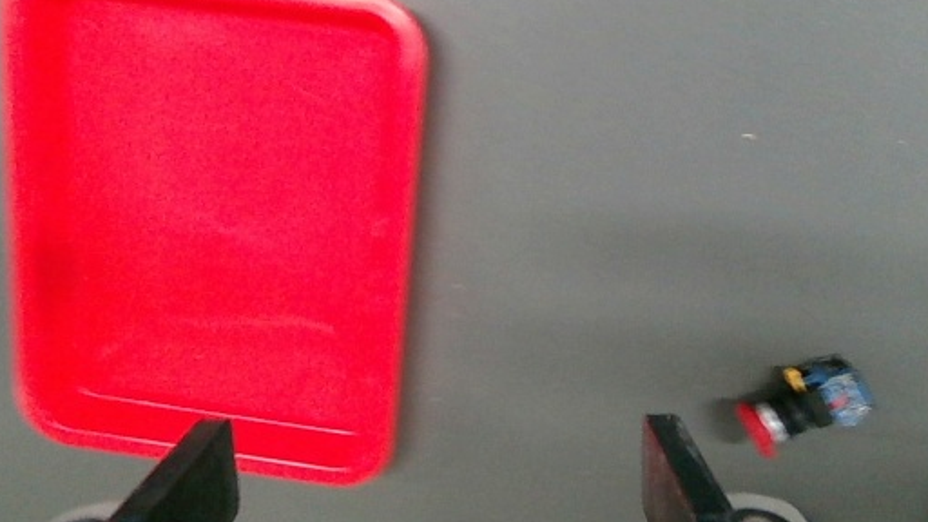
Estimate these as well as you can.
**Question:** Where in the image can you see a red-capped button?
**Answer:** (809, 399)

